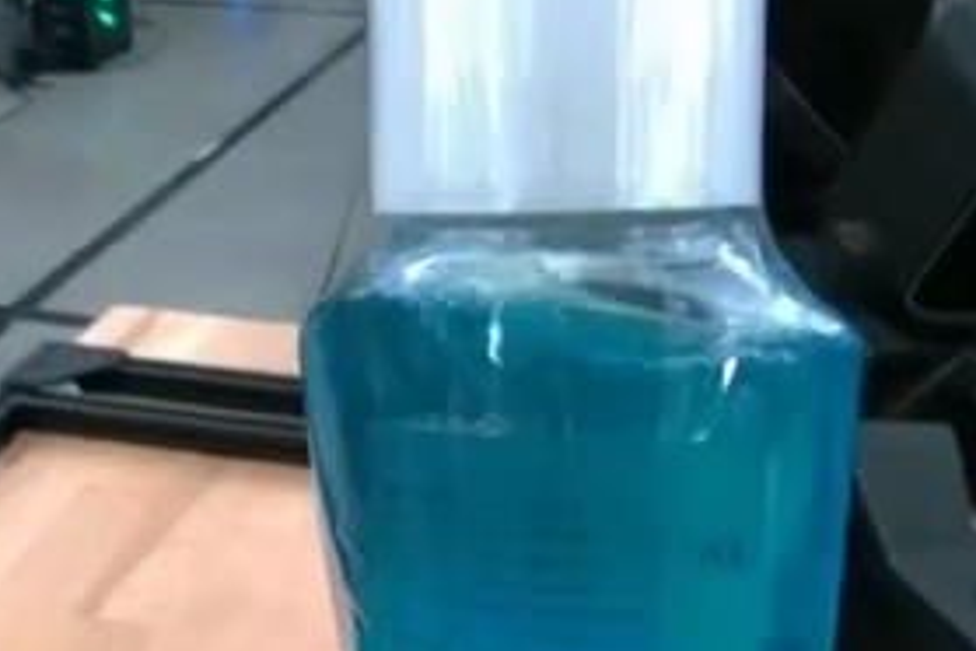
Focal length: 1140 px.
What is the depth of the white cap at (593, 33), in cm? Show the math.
Real size ≈ 2.5 cm
Opposite edges: (372, 33), (760, 33)
Size in the image = 760 - 372 = 388 px
Depth = focal length · real size / size in the image = 1140 · 2.5 / 388 = 7.3 cm
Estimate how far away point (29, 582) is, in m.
0.572
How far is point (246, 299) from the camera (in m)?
2.868
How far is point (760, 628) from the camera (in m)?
0.067
